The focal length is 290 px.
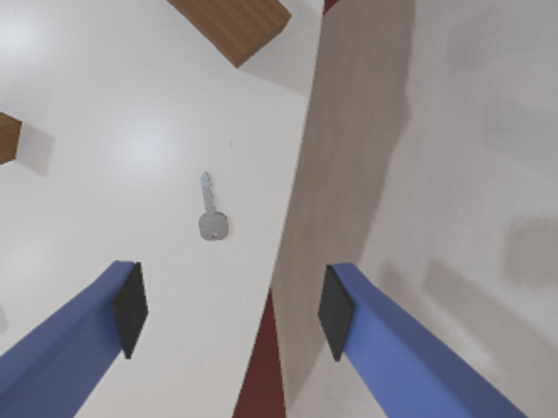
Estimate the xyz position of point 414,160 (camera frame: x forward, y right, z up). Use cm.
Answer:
(26.3, 13.2, 4.6)

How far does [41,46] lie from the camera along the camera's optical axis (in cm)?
14.0

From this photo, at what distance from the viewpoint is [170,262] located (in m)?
0.214

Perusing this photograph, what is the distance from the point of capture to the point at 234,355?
25.9cm

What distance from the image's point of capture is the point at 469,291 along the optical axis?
6.71 inches

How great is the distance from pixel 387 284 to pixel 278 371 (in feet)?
4.523

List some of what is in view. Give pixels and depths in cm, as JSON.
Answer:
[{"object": "key", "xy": [210, 215], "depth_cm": 20.1}]

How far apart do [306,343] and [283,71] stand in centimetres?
43.9

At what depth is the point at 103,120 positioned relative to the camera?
0.555 feet

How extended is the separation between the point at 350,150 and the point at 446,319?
0.294 metres

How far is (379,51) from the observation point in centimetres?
34.3

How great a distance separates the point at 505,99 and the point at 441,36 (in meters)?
0.106

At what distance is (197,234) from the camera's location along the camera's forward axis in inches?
8.20

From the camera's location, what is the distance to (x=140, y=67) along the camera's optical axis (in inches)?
6.33

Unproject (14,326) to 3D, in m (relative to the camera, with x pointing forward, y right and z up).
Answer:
(0.227, -0.308, -0.144)
